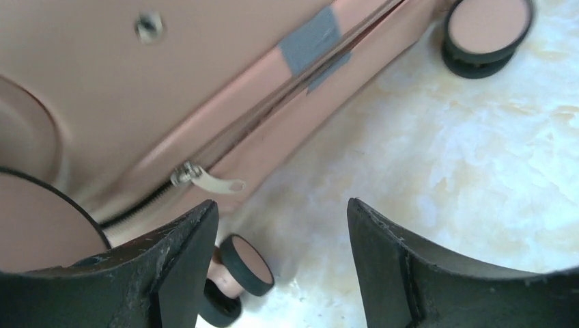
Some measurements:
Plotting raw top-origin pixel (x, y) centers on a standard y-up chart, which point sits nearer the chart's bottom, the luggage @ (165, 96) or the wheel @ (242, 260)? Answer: The luggage.
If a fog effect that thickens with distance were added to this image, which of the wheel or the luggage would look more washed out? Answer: The wheel.
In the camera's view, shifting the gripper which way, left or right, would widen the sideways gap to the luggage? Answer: Right.
